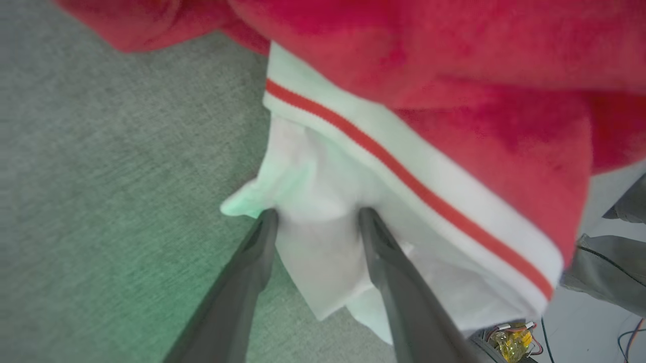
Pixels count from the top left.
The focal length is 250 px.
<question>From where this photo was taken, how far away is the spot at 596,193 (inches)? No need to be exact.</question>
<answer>6 in</answer>
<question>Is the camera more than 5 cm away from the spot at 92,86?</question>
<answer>yes</answer>
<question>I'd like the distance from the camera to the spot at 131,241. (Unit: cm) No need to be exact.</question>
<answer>8 cm</answer>
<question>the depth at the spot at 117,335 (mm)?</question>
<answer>82 mm</answer>
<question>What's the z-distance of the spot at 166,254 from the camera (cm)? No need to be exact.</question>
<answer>8 cm</answer>
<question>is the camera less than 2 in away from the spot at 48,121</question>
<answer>no</answer>
